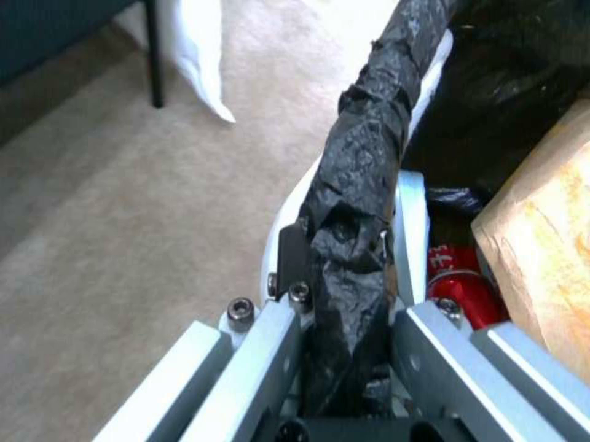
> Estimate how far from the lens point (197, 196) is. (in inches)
21.3 inches.
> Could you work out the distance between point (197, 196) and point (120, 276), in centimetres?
15.9 centimetres.
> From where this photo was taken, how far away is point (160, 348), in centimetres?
42.4 centimetres.
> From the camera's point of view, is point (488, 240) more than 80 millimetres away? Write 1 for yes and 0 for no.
1
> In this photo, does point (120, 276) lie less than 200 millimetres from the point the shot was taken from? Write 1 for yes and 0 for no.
0
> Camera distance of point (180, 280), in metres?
0.472 metres.
